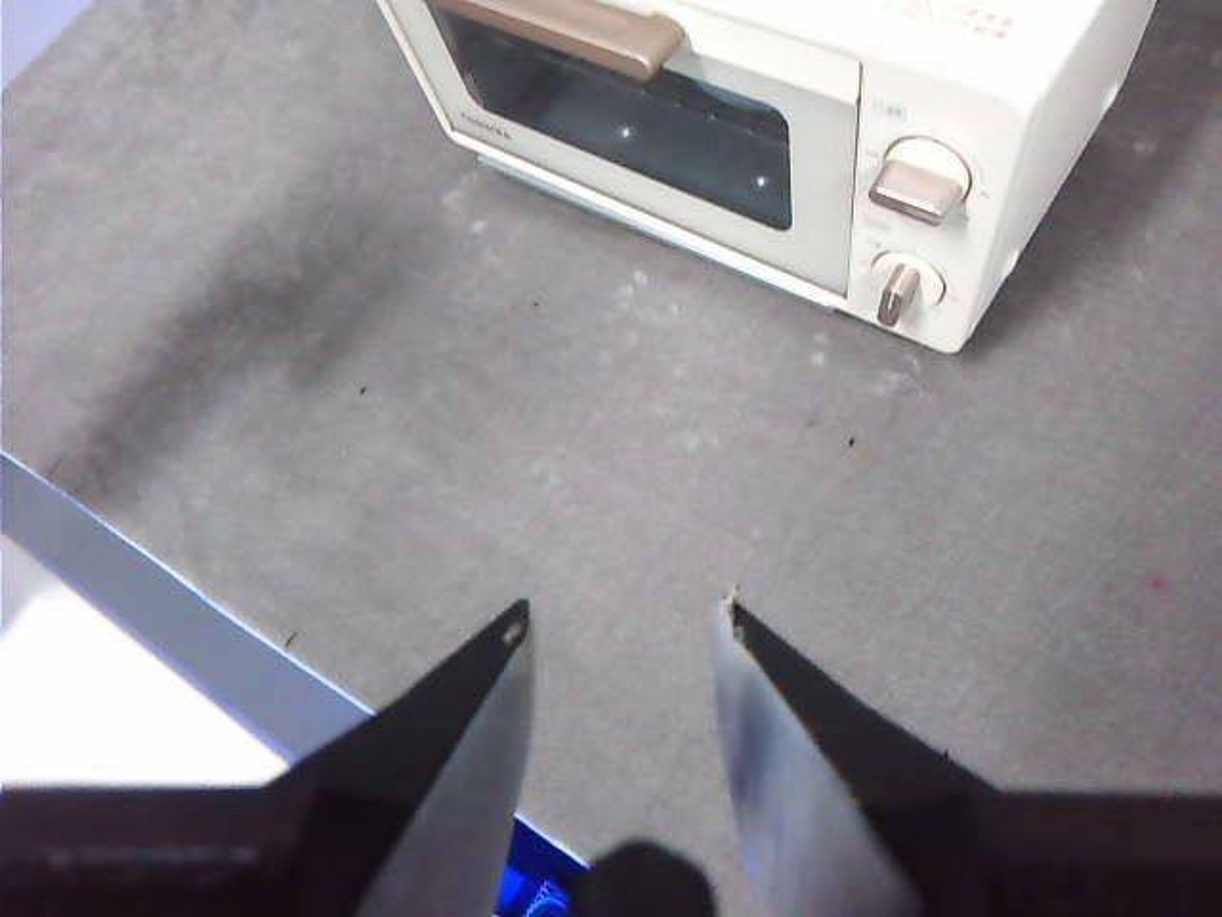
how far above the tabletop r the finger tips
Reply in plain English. The tool tip's height over the tabletop is 31.3 centimetres.
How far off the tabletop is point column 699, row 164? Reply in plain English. Measured up from the tabletop, point column 699, row 164 is at 9.5 centimetres.
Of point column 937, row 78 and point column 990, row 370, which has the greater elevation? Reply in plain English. The one that's higher is point column 937, row 78.
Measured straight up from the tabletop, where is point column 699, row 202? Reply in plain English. Point column 699, row 202 is 6.5 centimetres above the tabletop.
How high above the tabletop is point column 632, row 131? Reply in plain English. Measured up from the tabletop, point column 632, row 131 is at 10.0 centimetres.
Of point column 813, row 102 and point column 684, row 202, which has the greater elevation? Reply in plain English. Of point column 813, row 102 and point column 684, row 202, point column 813, row 102 is higher.
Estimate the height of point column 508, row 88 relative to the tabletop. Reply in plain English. Measured up from the tabletop, point column 508, row 88 is at 9.5 centimetres.
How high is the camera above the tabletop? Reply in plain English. The camera is 44.3 centimetres above the tabletop.
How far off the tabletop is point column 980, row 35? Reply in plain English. Measured up from the tabletop, point column 980, row 35 is at 20.6 centimetres.
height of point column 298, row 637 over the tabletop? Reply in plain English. Relative to the tabletop, the height of point column 298, row 637 is 0.0 centimetres.
